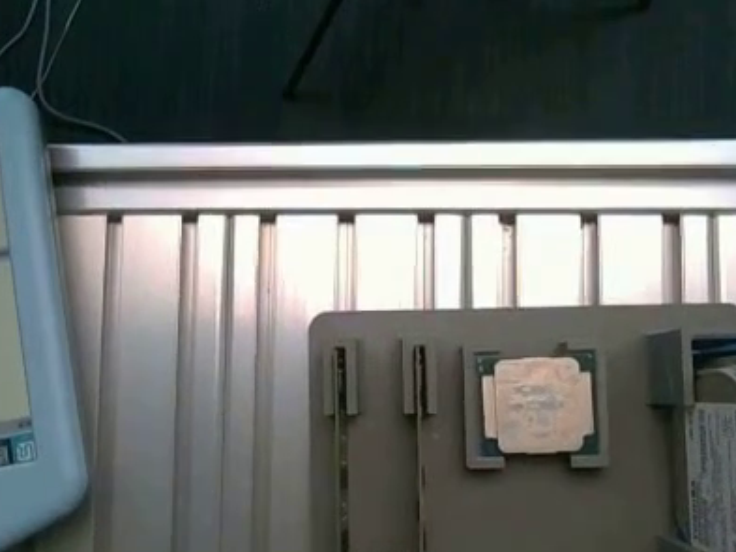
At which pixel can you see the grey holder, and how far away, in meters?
(517, 532), 0.340 meters

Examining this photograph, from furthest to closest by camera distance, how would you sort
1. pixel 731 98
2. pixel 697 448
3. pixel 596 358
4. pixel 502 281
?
pixel 731 98, pixel 502 281, pixel 596 358, pixel 697 448

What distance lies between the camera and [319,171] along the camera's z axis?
0.38 metres

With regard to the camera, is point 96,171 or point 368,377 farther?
point 96,171

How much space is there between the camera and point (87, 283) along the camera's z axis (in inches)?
14.65

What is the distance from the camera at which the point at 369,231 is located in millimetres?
375

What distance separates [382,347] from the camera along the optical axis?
357 millimetres

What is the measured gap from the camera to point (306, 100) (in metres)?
1.25

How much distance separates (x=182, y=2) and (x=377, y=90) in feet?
1.25

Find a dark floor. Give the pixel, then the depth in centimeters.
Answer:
(201, 27), 128.9 centimeters

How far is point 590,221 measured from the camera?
37.6 centimetres

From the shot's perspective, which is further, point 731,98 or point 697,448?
point 731,98

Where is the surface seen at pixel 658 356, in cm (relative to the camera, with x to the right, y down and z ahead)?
(13.2, 3.7, 34.0)

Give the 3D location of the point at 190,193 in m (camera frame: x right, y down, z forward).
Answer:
(-0.092, -0.042, 0.381)

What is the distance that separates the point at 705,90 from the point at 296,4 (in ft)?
2.25

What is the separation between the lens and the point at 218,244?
37.6 centimetres

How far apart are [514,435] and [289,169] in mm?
172

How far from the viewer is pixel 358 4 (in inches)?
50.43

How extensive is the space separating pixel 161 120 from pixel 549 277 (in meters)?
1.02

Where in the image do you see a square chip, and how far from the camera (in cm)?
(540, 406), 33.7 cm
